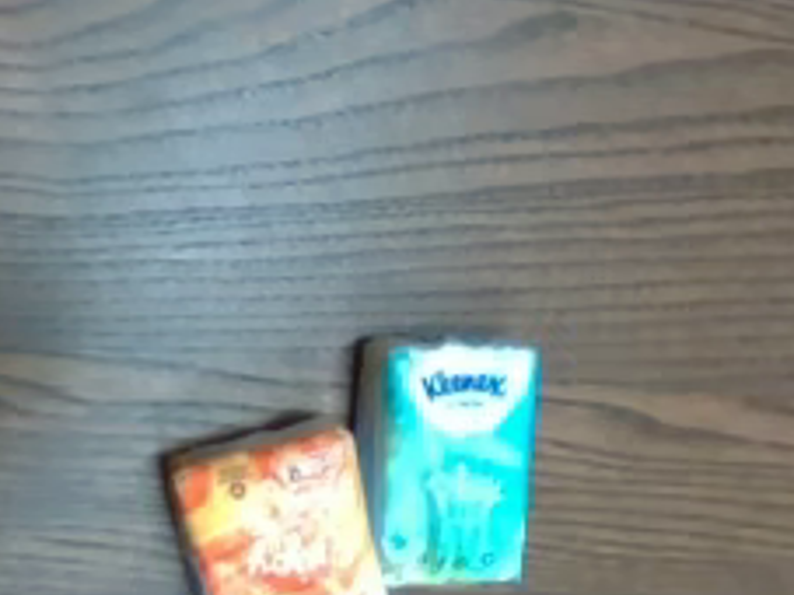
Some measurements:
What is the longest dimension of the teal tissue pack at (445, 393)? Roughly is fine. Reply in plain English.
The length of the teal tissue pack at (445, 393) is about 7cm.
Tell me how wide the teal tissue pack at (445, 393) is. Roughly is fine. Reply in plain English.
The teal tissue pack at (445, 393) measures 5cm across.
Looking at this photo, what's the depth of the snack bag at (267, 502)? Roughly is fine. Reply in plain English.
Looking through the camera, the snack bag at (267, 502) is about 33cm away.
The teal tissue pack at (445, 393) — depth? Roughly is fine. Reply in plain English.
In this image, the depth of the teal tissue pack at (445, 393) is roughly 34cm.
